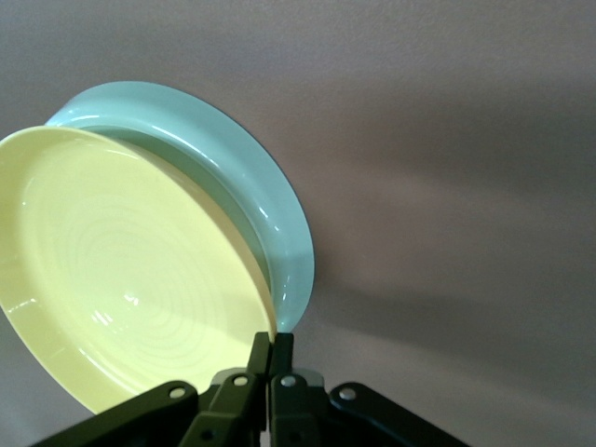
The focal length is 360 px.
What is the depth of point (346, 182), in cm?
16.7
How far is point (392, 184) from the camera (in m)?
0.162
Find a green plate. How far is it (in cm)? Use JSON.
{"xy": [270, 214], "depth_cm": 17.5}
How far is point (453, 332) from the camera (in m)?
0.187
